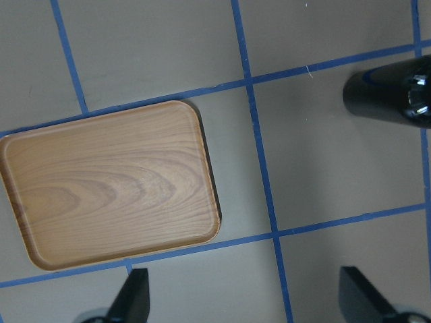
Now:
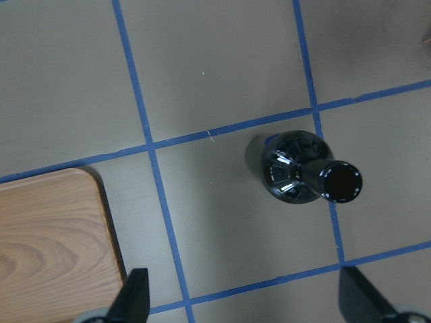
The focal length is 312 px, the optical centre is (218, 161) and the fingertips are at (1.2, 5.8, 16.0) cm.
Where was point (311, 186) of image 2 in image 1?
out of view
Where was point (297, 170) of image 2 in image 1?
out of view
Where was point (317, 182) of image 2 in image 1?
out of view
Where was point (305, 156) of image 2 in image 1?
out of view
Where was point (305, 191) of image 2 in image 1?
out of view
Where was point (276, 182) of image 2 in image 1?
[413, 104]
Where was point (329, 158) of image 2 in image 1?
out of view
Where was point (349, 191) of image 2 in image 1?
out of view
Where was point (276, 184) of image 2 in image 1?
[413, 106]
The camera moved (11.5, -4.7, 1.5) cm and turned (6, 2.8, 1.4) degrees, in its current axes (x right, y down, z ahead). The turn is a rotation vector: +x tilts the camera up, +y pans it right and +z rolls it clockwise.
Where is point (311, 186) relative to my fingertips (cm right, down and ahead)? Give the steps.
In image 1: out of view, so can't triangulate
Estimated depth ~ 23.3 cm
Right of the camera = (x - centre x) * depth / focal length = (311 - 218) * 23.3 / 312 = 6.9 cm
Down from the camera = (y - centre y) * depth / focal length = (186 - 161) * 23.3 / 312 = 1.9 cm
Offset = (right, down, depth) - fingertips = (6.9, 1.9, 23.3) - (1.2, 5.8, 16.0) = (5.7, -3.9, 7.3) cm
Between the fingers? no
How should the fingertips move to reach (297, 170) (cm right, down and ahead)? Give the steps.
In image 1: out of view, so can't triangulate
Estimated depth ~ 27.5 cm
Right of the camera = (x - centre x) * depth / focal length = (297 - 218) * 27.5 / 312 = 7.0 cm
Down from the camera = (y - centre y) * depth / focal length = (170 - 161) * 27.5 / 312 = 0.8 cm
Offset = (right, down, depth) - fingertips = (7.0, 0.8, 27.5) - (1.2, 5.8, 16.0) = (5.8, -5.0, 11.5) cm
Between the fingers? no
